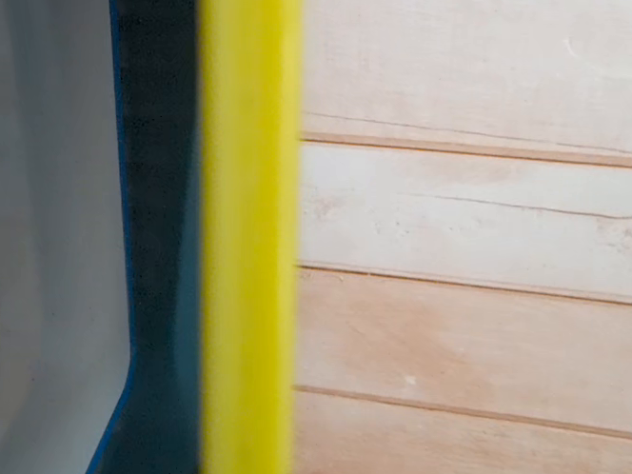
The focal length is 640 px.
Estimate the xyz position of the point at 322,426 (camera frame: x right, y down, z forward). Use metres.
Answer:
(0.000, 0.091, 0.364)

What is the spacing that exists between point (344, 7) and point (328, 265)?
0.12 meters

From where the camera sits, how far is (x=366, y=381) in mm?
348

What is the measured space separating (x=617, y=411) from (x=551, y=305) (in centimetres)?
6.6

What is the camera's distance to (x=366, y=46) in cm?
25.9

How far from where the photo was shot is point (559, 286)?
31.2cm

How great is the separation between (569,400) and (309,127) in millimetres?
181

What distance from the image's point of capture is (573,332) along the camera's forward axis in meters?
0.33

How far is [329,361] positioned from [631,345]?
0.14 metres

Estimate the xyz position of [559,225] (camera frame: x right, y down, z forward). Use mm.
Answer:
(104, -7, 297)

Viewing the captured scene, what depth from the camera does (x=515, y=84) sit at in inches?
10.38

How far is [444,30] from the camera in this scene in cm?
25.4

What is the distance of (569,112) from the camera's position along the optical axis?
269mm

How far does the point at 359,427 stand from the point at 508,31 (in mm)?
207

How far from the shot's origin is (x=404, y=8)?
0.819 ft

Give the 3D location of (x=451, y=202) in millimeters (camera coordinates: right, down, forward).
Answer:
(58, -16, 294)

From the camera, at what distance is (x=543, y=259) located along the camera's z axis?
12.04 inches
